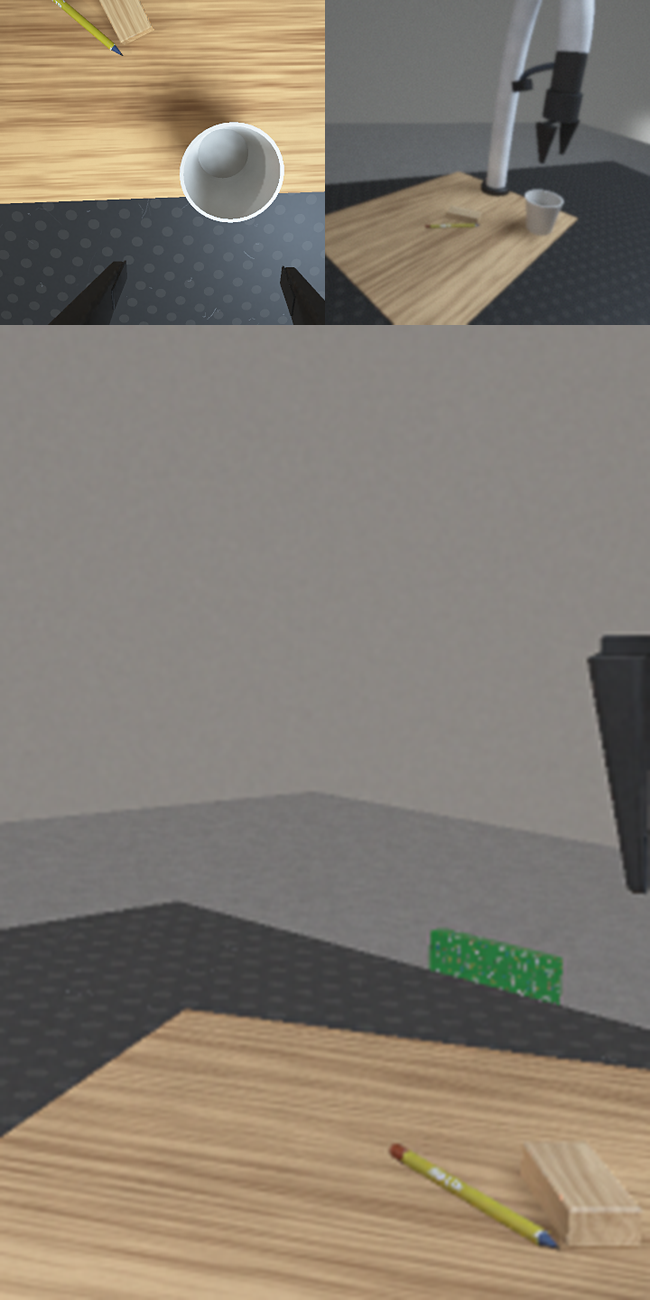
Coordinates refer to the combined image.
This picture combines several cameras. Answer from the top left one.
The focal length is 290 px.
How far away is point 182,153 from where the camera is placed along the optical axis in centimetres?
31.7

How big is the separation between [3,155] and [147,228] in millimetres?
173

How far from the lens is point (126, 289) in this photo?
37.1cm

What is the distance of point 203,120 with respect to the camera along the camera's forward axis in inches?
12.02

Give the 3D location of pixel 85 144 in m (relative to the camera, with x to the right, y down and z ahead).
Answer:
(-0.081, -0.020, 0.326)

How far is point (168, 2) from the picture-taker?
0.281 meters

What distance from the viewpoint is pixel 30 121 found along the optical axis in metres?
0.326

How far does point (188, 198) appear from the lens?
0.801 ft

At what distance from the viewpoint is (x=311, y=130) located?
11.61 inches

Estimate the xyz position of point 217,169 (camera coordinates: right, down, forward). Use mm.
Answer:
(60, 8, 313)

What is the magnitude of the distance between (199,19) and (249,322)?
369 millimetres

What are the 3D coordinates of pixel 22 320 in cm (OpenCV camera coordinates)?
(-17.4, 20.0, 39.6)

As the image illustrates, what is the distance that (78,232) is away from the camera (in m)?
0.357

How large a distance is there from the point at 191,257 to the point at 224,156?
0.133 m

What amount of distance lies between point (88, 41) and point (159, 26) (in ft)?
0.231

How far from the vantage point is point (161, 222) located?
34.3 centimetres
